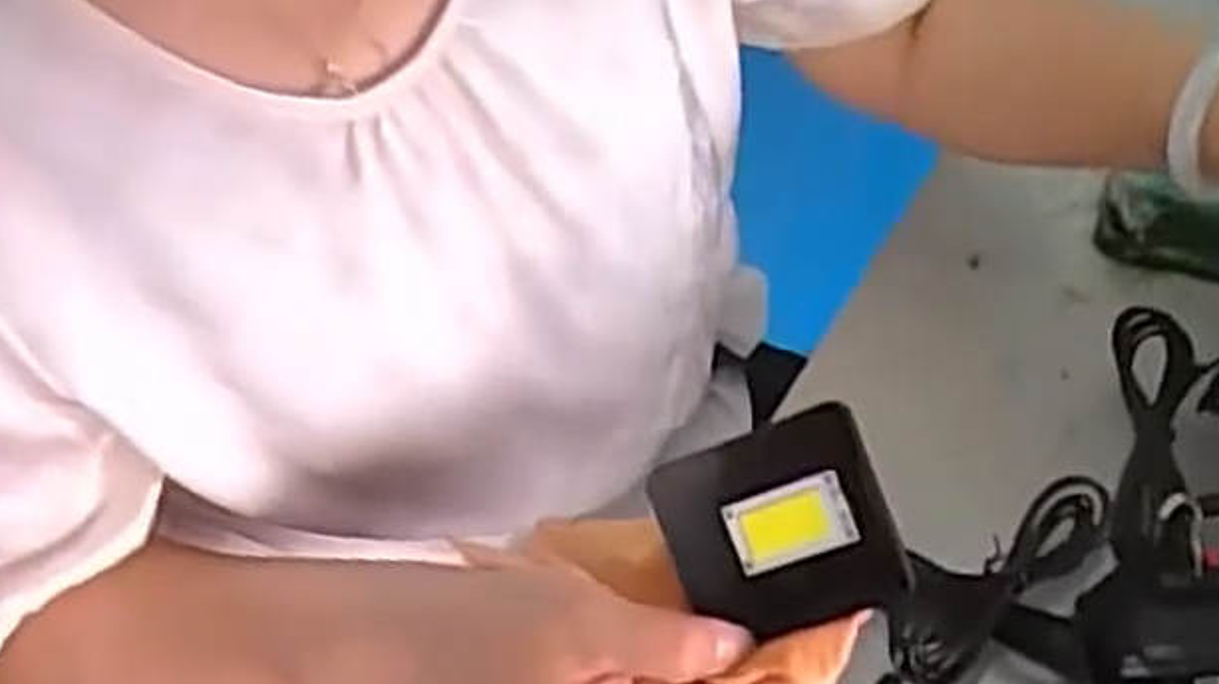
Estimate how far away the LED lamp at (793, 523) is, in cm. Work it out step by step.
Opposite edges: (675, 571), (884, 495)
Physical size ≈ 7.2 cm
Apparent size = sqrt((884 - 675)^2 + (571 - 495)^2) = 222 px
Focal length ≈ 1480 px
Depth = focal length * physical size / apparent size = 1480 * 7.2 / 222 = 48.0 cm
